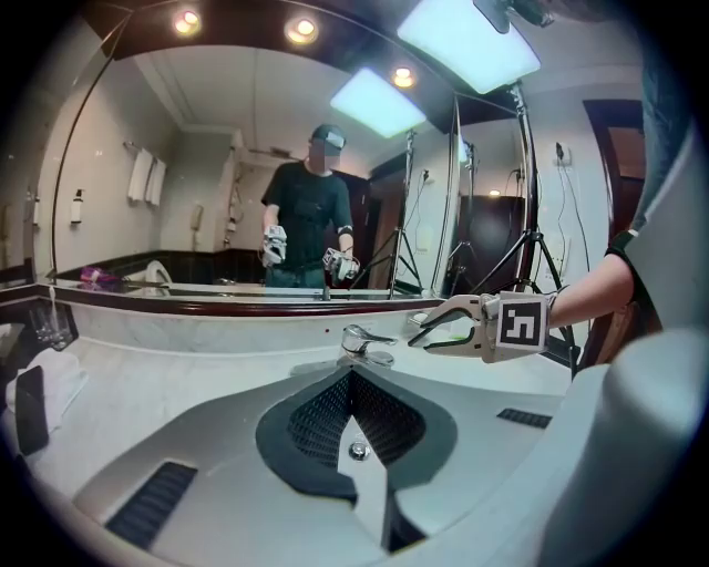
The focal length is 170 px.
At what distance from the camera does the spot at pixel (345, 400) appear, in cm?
Approx. 9.4 centimeters.
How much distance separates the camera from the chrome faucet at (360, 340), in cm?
Approx. 33.1 centimeters.
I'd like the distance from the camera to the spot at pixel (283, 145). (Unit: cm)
Approx. 139.2 centimeters.
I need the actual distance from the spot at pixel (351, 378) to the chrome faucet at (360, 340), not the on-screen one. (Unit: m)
Approx. 0.241 meters.
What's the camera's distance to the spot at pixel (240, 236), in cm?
Approx. 169.9 centimeters.
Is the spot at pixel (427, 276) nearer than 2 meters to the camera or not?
Yes.
